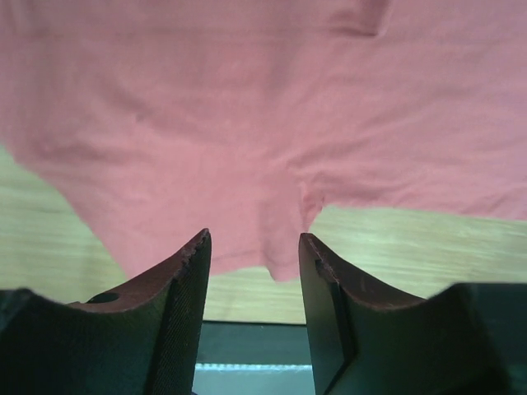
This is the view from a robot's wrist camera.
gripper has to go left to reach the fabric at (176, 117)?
Yes.
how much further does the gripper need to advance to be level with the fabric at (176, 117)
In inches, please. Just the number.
3.7
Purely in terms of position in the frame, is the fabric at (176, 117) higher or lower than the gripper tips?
Higher.
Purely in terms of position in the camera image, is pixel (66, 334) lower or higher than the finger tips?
Lower.
